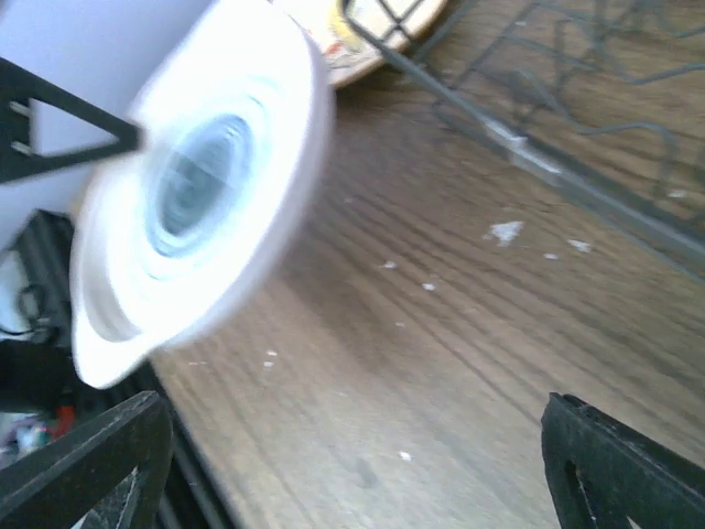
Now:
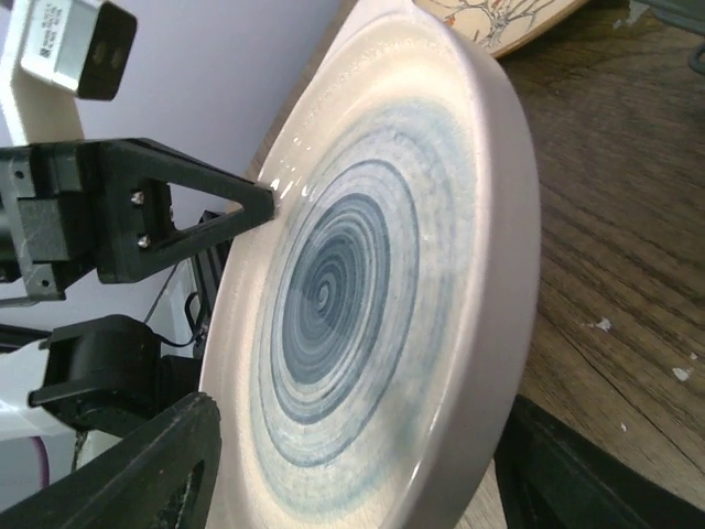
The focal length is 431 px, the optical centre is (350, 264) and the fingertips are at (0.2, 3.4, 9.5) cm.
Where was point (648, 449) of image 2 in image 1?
[411, 332]
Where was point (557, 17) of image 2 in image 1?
[364, 71]
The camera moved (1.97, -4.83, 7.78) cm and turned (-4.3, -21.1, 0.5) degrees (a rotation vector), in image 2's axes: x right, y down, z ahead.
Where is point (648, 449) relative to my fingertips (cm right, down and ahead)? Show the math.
Match in image 1: (411, 332)
Lens distortion: small
Corrected for the turn = (411, 332) rotated by (4.3, 21.1, -0.5) degrees = (589, 304)
Parallax in y = 304 - 449 = -145 px
Pixels from centre = 304 - 264 = 40 px
Depth = (focal length * move down - pixels from centre * move ahead) / parallax = (431 * (-4.83) - 40 * 7.78) / (-145) = (-2081.73 - 311.2) / (-145) = -2392.93 / (-145) = 16.5 cm
Right of the camera ≈ 11.6 cm
Down from the camera ≈ 7.2 cm
From the fingertips = (right, down, depth) - fingertips = (11.6, 7.2, 16.5) - (0.2, 3.4, 9.5) = (11.4, 3.8, 7.0) cm
Is that point where the fingertips would close? no
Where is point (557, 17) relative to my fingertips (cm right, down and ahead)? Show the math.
Match in image 1: (364, 71)
Lens distortion: small, but the shift is too small to rely on once the turn is undone
Depth ≈ 21.9 cm
Right of the camera ≈ 10.7 cm
Down from the camera ≈ -12.7 cm
From the fingertips = (right, down, depth) - fingertips = (10.7, -12.7, 21.9) - (0.2, 3.4, 9.5) = (10.5, -16.1, 12.4) cm
Is that point where the fingertips would close? no
